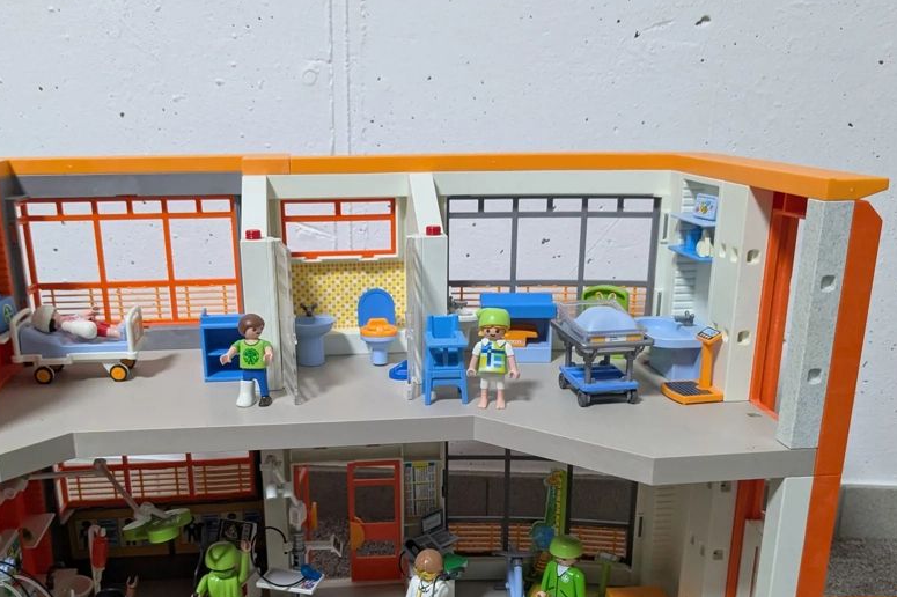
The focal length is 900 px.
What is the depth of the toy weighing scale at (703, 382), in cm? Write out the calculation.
Edge pixels: (706, 326), (706, 403)
Real span ≈ 4.6 cm
Span in pixels = 403 - 326 = 77 px
Distance = focal length × real span / span in pixels = 900 × 4.6 / 77 = 53.8 cm
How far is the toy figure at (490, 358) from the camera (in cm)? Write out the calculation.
Edge pixels: (482, 307), (499, 409)
Real span ≈ 5.8 cm
Span in pixels = √((499 - 482)² + (409 - 307)²) = 103 px
Distance = focal length × real span / span in pixels = 900 × 5.8 / 103 = 50.7 cm
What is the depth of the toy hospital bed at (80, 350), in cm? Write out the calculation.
Edge pixels: (9, 338), (143, 334)
Real span ≈ 8.3 cm
Span in pixels = √((143 - 9)² + (338 - 334)²) = 134 px
Distance = focal length × real span / span in pixels = 900 × 8.3 / 134 = 55.7 cm
